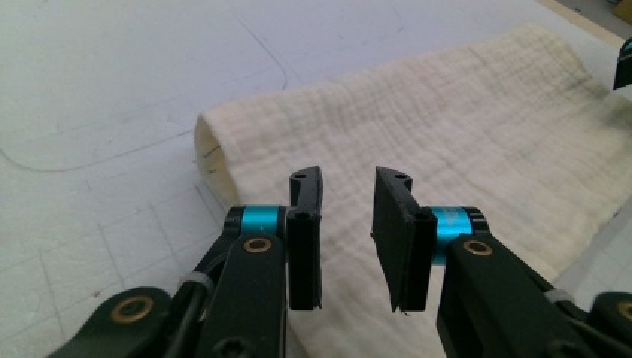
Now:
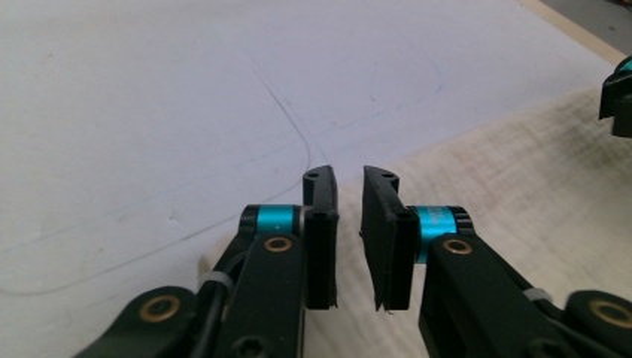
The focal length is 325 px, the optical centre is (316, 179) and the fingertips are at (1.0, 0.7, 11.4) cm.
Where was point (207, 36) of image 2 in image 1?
out of view
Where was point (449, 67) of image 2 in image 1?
[410, 14]
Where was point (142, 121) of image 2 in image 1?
[136, 51]
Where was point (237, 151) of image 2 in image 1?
[222, 73]
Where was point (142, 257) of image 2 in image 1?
[145, 147]
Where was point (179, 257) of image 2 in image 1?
[177, 147]
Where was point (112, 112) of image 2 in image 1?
[108, 44]
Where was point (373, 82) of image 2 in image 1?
[341, 24]
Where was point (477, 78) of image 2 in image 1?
[436, 22]
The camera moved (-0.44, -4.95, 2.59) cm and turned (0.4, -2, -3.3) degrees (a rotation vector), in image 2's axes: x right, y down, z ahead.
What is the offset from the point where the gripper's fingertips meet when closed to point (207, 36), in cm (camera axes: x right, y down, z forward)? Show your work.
Match in image 1: out of view, so can't triangulate
Estimated depth ≈ 21.7 cm
Right of the camera = (x - centre x) · depth / focal length = (207 - 316) · 21.7 / 325 = -7.3 cm
Down from the camera = (y - centre y) · depth / focal length = (36 - 179) · 21.7 / 325 = -9.5 cm
Offset = (right, down, depth) - fingertips = (-7.3, -9.5, 21.7) - (1.0, 0.7, 11.4) = (-8.3, -10.2, 10.3) cm
Between the fingers? no
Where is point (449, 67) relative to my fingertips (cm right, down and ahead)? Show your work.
Match in image 1: (410, 14)
Lens distortion: small
With the camera's turn undone = (410, 14) rotated by (-0.4, 2, 3.3) degrees = (431, 21)
Parallax in y = 21 - 67 = -46 px
Pixels from centre = 21 - 179 = -158 px
Depth = (focal length · move down - pixels from centre · move ahead) / parallax = (325 · (-4.95) - (-158) · 2.59) / (-46) = (-1608.75 - (-409.22)) / (-46) = -1199.53 / (-46) = 26.1 cm
Right of the camera = (x - centre x) · depth / focal length = (449 - 316) · 26.1 / 325 = 10.7 cm
Down from the camera = (y - centre y) · depth / focal length = (67 - 179) · 26.1 / 325 = -9.0 cm
Offset = (right, down, depth) - fingertips = (10.7, -9.0, 26.1) - (1.0, 0.7, 11.4) = (9.7, -9.7, 14.7) cm
Between the fingers? no
